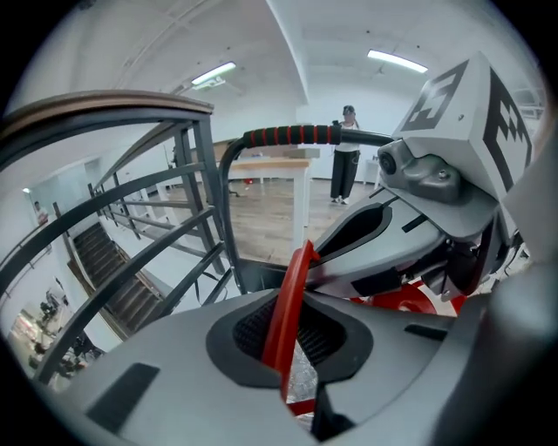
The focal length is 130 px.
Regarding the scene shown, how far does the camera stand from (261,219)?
5.711 feet

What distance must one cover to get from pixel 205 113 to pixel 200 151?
0.144 meters

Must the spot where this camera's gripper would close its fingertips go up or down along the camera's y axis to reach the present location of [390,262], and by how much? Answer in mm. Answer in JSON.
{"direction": "up", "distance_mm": 26}

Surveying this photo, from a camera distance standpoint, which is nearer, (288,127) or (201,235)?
(288,127)

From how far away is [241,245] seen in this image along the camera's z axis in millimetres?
1285

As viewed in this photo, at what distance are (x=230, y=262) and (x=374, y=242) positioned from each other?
0.366 meters

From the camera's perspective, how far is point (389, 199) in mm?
97

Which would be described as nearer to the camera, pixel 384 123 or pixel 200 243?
pixel 200 243

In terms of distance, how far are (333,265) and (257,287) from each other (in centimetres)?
36.0

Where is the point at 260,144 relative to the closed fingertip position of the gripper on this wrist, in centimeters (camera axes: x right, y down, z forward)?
(-5.5, -21.7, 13.8)

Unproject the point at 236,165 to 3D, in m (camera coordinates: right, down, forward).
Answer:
(-0.232, -0.287, 0.615)

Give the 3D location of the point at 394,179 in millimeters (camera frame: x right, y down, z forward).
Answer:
(97, -38, 92)

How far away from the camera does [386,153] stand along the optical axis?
8.6 cm

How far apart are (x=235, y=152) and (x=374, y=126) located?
14.329 ft

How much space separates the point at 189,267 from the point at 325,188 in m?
3.052

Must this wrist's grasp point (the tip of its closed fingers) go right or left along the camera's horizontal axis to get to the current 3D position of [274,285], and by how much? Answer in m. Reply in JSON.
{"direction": "left", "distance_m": 0.033}

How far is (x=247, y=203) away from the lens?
7.631ft

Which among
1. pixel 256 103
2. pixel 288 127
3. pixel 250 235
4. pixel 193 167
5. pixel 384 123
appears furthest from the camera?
pixel 256 103

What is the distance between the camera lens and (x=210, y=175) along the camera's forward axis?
465 mm

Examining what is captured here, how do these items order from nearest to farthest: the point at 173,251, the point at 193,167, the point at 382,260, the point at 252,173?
1. the point at 382,260
2. the point at 193,167
3. the point at 252,173
4. the point at 173,251

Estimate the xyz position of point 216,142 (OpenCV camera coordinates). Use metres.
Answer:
(-2.338, -2.847, 3.968)

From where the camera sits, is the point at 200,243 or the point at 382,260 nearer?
the point at 382,260

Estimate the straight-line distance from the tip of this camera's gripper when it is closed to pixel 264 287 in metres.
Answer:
0.308

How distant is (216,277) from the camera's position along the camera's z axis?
79.3cm

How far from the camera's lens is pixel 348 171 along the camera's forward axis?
1.948 meters

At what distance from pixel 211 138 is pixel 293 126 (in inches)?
15.19

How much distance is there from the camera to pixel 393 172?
89 mm
